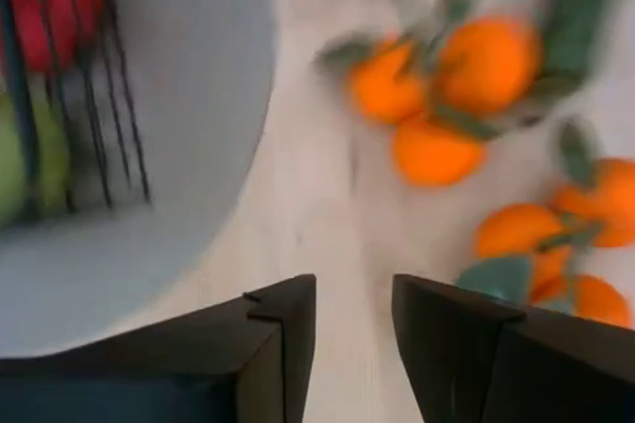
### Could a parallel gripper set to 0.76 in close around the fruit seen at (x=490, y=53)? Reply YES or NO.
NO

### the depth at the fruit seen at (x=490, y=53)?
20.1 cm

